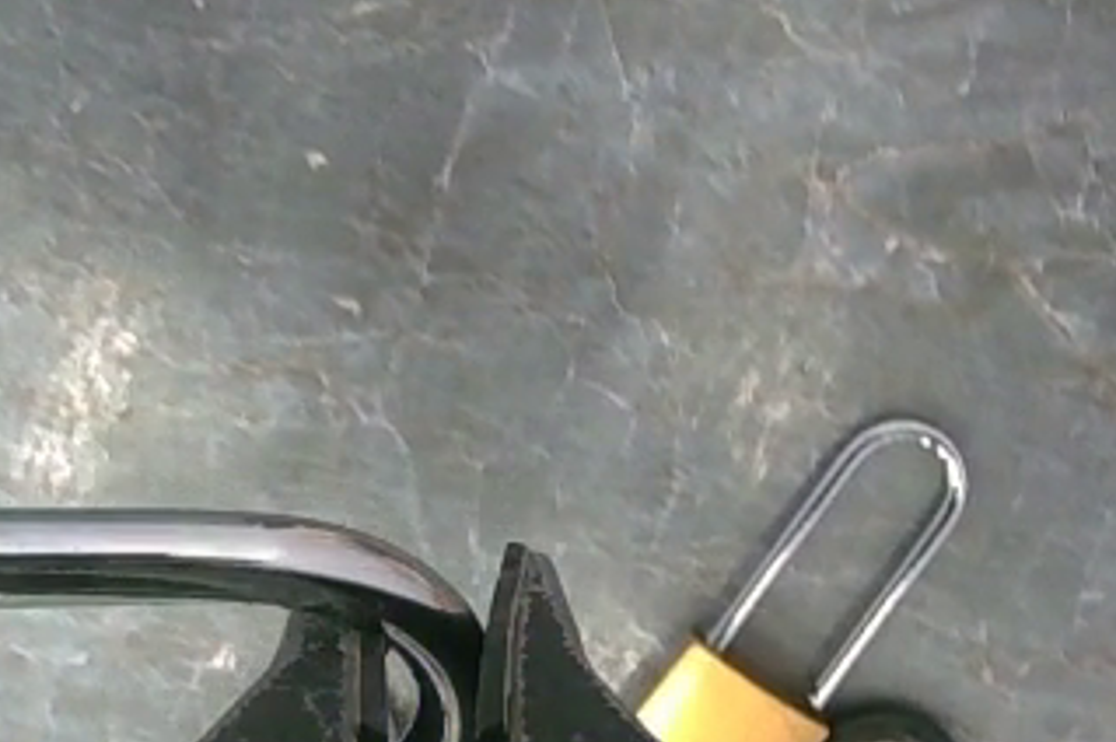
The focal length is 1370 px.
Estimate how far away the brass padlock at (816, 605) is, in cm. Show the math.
Actual span ≈ 2.5 cm
Opposite edges: (757, 561), (867, 643)
Apparent span = √((867 - 757)² + (643 - 561)²) = 137 px
Distance from the camera = focal length × actual span / apparent span = 1370 × 2.5 / 137 = 25.0 cm
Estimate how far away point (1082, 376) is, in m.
0.234
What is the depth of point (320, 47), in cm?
23.8
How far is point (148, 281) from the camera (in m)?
0.249
